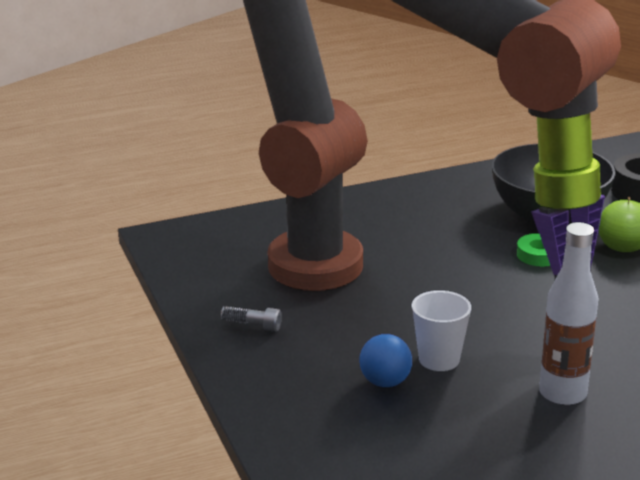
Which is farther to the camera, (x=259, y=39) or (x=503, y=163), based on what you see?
(x=503, y=163)

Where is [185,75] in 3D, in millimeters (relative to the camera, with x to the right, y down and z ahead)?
(-571, -699, 4982)

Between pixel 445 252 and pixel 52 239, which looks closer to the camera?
pixel 445 252

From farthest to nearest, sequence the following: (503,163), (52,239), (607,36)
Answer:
(52,239) → (503,163) → (607,36)

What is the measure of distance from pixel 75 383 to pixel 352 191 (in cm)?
131.3

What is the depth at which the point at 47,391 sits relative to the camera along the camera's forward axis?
2989 mm

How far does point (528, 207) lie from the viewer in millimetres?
1824

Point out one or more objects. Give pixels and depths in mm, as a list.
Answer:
- ball [385, 360]: 1456 mm
- cup [437, 334]: 1489 mm

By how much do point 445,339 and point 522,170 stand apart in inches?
21.88

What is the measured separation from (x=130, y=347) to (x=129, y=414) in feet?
0.985

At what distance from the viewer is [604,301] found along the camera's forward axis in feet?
5.482

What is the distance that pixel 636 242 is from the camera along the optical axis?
1.758 meters

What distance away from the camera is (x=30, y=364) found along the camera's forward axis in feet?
10.160

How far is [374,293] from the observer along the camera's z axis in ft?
5.572

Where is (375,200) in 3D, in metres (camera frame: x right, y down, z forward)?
(0.093, -0.066, 1.962)

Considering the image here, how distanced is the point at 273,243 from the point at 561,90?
558mm

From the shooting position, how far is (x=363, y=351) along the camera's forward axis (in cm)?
147.8

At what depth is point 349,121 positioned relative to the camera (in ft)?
5.443
